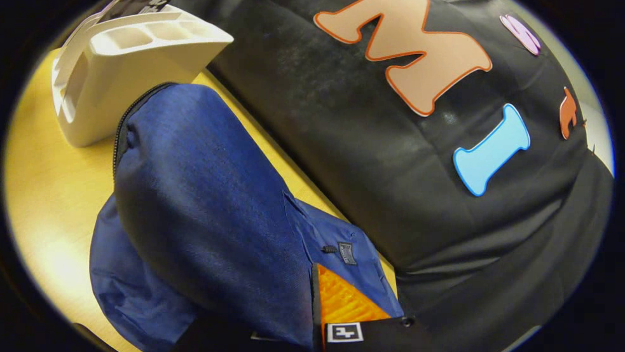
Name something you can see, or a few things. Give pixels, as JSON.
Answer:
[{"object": "wooden table", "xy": [49, 202]}, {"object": "white bookshelf", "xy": [118, 74]}]

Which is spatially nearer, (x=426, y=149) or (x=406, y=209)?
(x=426, y=149)

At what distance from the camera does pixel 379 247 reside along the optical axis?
571 mm

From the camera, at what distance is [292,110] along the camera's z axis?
0.47m

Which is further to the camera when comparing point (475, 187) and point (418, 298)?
point (418, 298)

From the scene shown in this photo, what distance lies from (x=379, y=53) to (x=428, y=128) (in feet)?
0.71

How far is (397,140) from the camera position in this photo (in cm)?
43.2

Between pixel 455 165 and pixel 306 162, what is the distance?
38.4cm

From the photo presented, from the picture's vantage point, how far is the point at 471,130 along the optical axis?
36.5 cm

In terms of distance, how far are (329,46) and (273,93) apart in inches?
7.56

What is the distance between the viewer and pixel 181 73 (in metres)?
0.22

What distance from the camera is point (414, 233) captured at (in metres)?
0.51

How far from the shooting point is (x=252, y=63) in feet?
1.45

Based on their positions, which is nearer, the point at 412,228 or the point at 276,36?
the point at 276,36

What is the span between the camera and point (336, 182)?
1.706 feet

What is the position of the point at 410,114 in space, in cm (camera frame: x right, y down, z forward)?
(21.8, -15.5, 39.9)

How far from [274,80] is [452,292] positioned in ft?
3.31

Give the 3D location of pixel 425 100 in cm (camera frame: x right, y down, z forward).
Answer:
(24.9, -19.2, 37.4)
